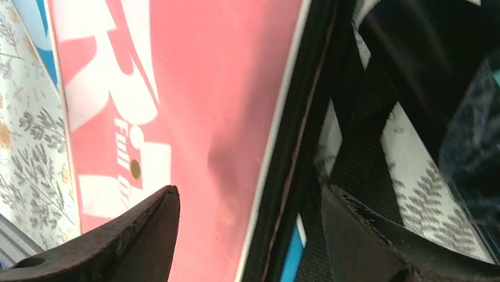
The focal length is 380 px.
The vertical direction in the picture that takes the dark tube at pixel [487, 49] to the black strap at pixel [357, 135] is down.
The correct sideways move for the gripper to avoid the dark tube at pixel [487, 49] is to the left.
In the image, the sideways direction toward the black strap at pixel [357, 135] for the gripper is right.
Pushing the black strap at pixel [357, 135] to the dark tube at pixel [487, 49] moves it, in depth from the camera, closer
